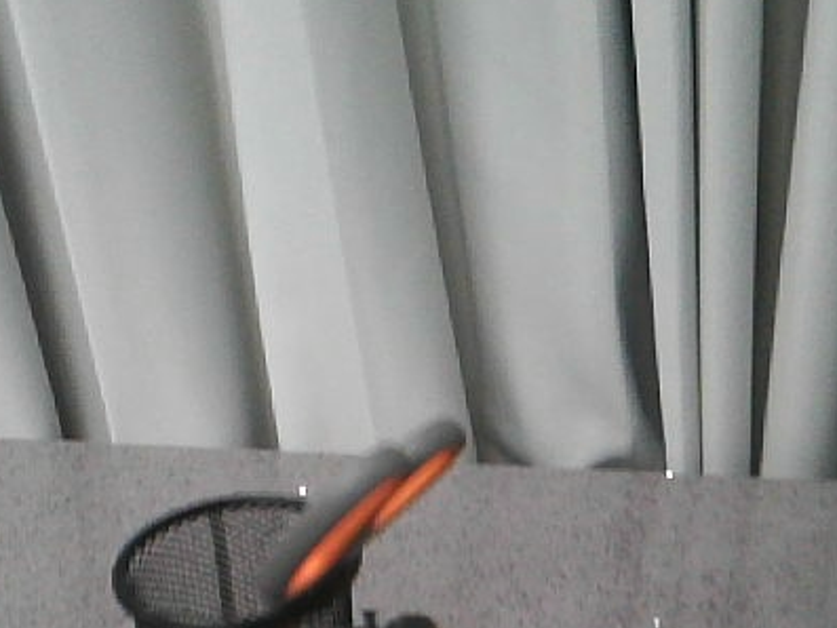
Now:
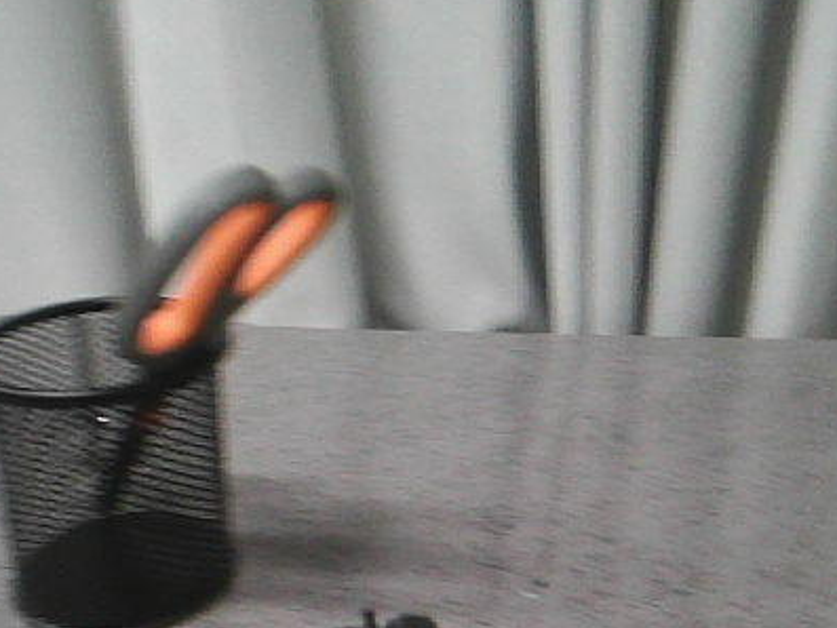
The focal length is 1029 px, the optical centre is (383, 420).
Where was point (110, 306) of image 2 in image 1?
[249, 503]
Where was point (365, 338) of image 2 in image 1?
[476, 475]
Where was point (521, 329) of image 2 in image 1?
[632, 465]
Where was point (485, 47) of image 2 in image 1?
[597, 195]
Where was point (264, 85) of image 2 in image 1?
[382, 237]
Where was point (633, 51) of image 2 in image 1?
[747, 204]
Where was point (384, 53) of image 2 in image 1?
[497, 200]
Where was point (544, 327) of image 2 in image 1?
[656, 463]
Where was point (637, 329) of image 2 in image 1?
[753, 467]
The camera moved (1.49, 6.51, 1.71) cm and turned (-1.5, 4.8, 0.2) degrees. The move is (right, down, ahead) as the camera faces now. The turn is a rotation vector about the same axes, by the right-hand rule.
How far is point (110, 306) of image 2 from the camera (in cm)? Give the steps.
In image 1: (249, 503)
Lens distortion: small
Without the rotation = (249, 503) rotated by (1.5, -4.8, -0.2) degrees = (161, 478)
Shift in y = 478 - 306 = 172 px
Pixels from centre = 478 - 420 = 58 px
Depth = (focal length × move down - pixels from centre × move ahead) / shift = (1029 × 6.51 - 58 × 1.71) / 172 = (6698.79 - 99.18) / 172 = 6599.61 / 172 = 38.4 cm
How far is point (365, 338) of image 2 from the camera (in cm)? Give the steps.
In image 1: (476, 475)
Lens distortion: small
Without the rotation = (476, 475) rotated by (1.5, -4.8, -0.2) degrees = (390, 448)
Shift in y = 448 - 338 = 110 px
Pixels from centre = 448 - 420 = 28 px
Depth = (focal length × move down - pixels from centre × move ahead) / shift = (1029 × 6.51 - 28 × 1.71) / 110 = (6698.79 - 47.88) / 110 = 6650.91 / 110 = 60.5 cm
